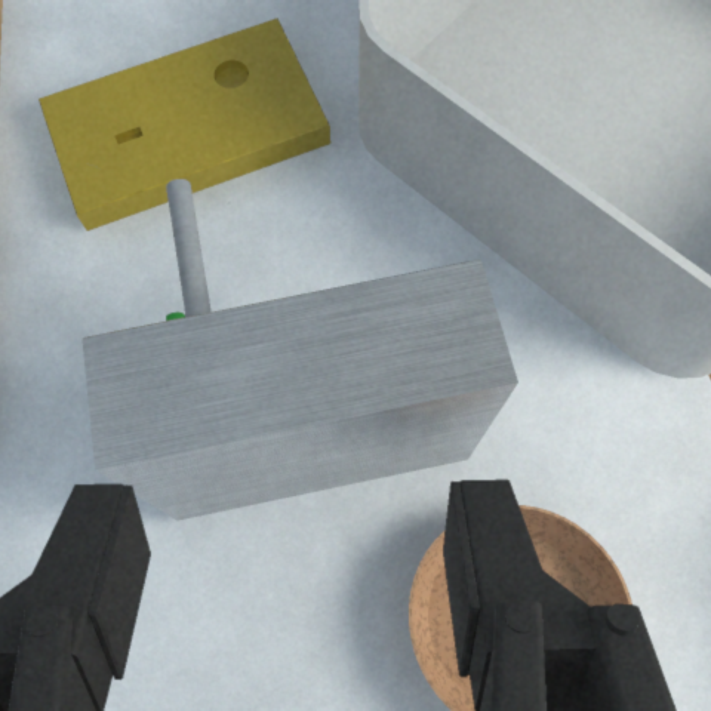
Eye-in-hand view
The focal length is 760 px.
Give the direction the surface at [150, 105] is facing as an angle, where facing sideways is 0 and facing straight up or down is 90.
About 90 deg.
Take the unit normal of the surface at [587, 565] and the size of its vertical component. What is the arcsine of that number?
About 31 deg.
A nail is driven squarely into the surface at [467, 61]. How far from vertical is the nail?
About 0 deg.
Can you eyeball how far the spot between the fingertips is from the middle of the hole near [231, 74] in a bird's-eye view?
About 8 in.
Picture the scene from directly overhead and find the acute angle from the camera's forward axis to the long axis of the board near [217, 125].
About 67 deg.
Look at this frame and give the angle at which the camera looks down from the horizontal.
About 70 deg.
